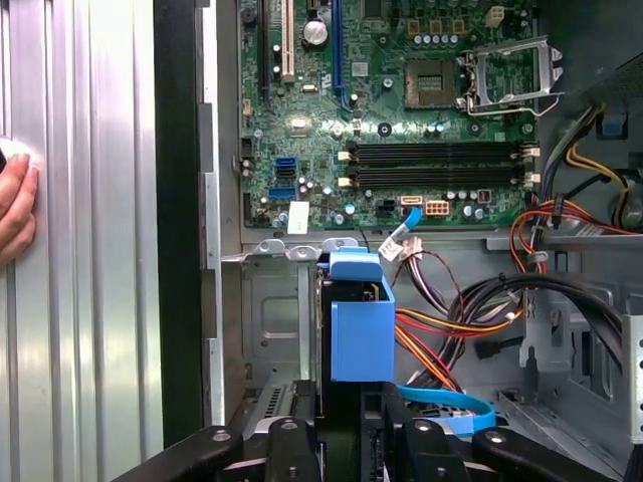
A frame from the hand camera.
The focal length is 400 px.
700 mm: is pixel (563,29) farther than that from the camera? -> No
Is the gap between the camera and pixel (521,337) smaller than 800 mm? -> Yes
The disk at pixel (327,351) or the motherboard at pixel (402,131): which one is farther away from the camera? -> The motherboard
I want to know how far pixel (297,195) is from the camera. Report lengths in mm. -> 330 mm
What distance separates pixel (65,306) from the camera (mm)? -> 356 mm
